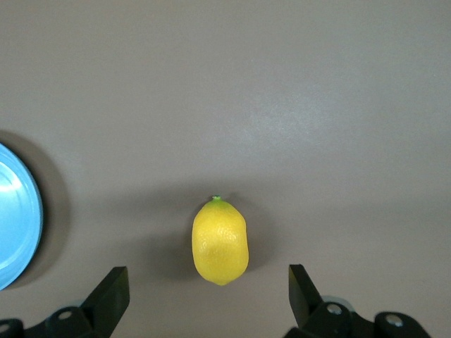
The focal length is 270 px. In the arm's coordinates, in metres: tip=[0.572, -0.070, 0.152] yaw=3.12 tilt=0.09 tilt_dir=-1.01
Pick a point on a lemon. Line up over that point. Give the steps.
Lemon: pixel (220, 237)
Where the gripper would land: (220, 227)
Error right in the image ~ -0.001 m
Error up in the image ~ -0.010 m
Image right, in the arm's axes = (cos(yaw), sin(yaw)) = (cos(3.12), sin(3.12)) = (-1.000, 0.022)
Image up, in the arm's axes = (-sin(yaw), cos(yaw)) = (-0.022, -1.000)
Move = error right * image right + error up * image up = -0.001 * (-1.000, 0.022) + (-0.010) * (-0.022, -1.000) = (0.001, 0.010) m
Goal = tip + move = (0.572, -0.070) + (0.001, 0.010) = (0.573, -0.060) m
Distance to move = sqrt(0.001**2 + 0.010**2) = 0.010 m
Lined up before the move (within 0.02 m)? 0.010 < 0.02, so yes
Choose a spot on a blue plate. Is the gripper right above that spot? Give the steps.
Blue plate: pixel (21, 203)
Where the gripper would land: (220, 227)
Error right in the image ~ -0.238 m
Error up in the image ~ 0.017 m
Image right, in the arm's axes = (cos(yaw), sin(yaw)) = (cos(3.12), sin(3.12)) = (-1.000, 0.022)
Image up, in the arm's axes = (-sin(yaw), cos(yaw)) = (-0.022, -1.000)
Move = error right * image right + error up * image up = -0.238 * (-1.000, 0.022) + 0.017 * (-0.022, -1.000) = (0.238, -0.022) m
Goal = tip + move = (0.572, -0.070) + (0.238, -0.022) = (0.810, -0.092) m
Distance to move = sqrt(0.238**2 + (-0.022)**2) = 0.239 m
Lined up (within 0.02 m)? 0.239 >= 0.02, so no
